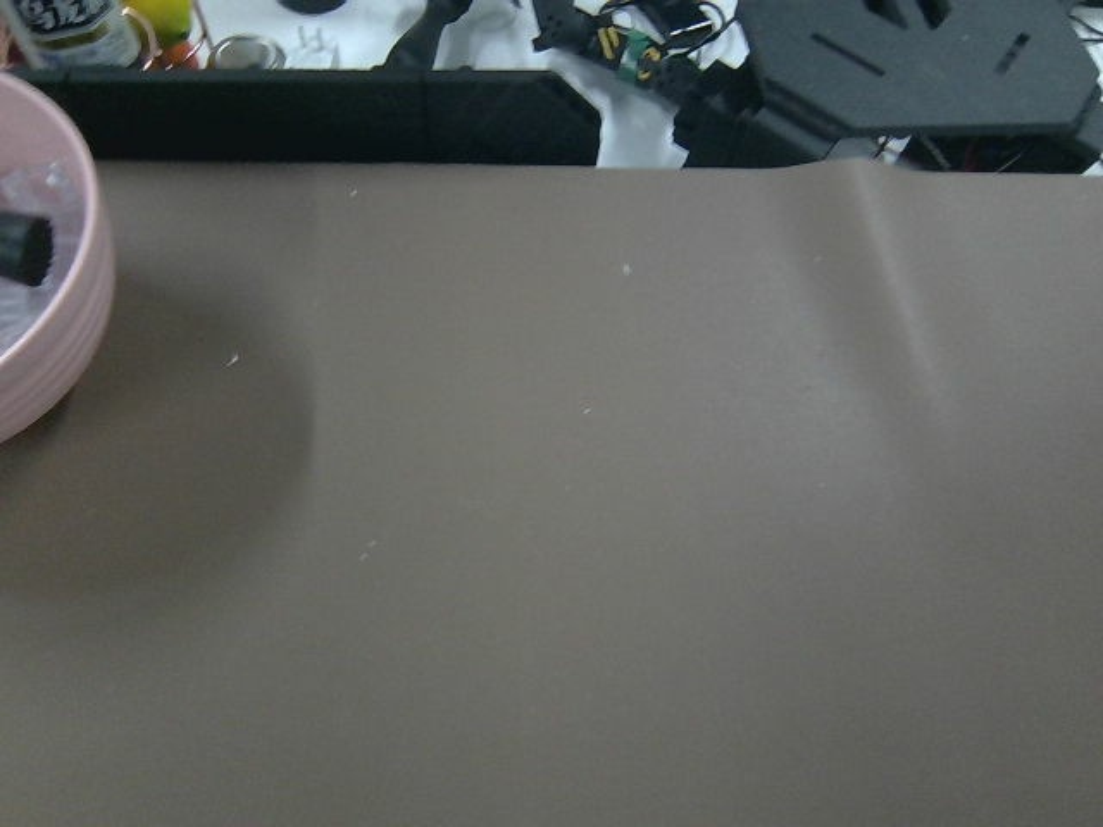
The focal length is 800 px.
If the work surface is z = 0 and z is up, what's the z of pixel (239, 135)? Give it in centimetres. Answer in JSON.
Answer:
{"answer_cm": 1.5}
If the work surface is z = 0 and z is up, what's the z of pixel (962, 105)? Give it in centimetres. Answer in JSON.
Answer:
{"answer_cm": 1.6}
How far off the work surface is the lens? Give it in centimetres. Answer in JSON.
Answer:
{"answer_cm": 36.7}
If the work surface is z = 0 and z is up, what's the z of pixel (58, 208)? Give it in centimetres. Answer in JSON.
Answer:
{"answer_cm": 6.9}
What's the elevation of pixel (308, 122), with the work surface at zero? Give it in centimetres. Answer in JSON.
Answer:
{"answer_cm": 2.2}
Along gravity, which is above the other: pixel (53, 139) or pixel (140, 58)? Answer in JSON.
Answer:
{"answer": "pixel (53, 139)"}
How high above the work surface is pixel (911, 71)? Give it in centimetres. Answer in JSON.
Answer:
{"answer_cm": 1.6}
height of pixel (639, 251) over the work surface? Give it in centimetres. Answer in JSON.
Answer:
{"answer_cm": 0.0}
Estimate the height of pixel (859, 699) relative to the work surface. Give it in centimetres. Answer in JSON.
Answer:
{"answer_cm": 0.0}
